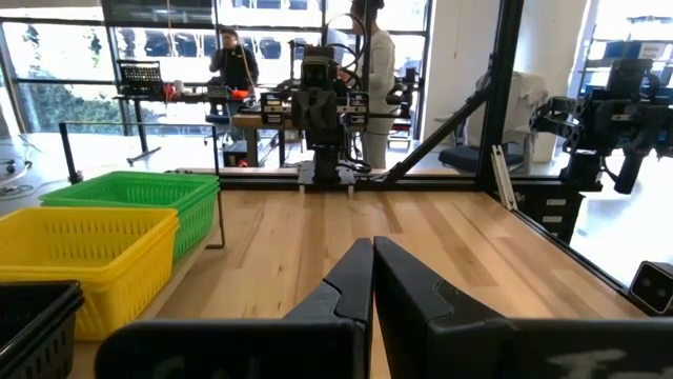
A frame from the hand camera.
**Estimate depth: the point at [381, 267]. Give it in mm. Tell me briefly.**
Along the camera's viewing axis, the point at [381, 267] is 88 mm out.

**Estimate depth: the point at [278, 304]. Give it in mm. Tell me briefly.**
Along the camera's viewing axis, the point at [278, 304] is 388 mm out.

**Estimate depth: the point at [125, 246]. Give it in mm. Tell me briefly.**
Along the camera's viewing axis, the point at [125, 246] is 341 mm out.

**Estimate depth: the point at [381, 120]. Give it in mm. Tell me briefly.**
Along the camera's viewing axis, the point at [381, 120] is 2242 mm out.

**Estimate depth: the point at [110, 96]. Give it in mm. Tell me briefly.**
Along the camera's viewing axis, the point at [110, 96] is 3923 mm out.

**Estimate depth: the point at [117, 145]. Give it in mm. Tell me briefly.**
Along the camera's viewing axis, the point at [117, 145] is 4013 mm out.

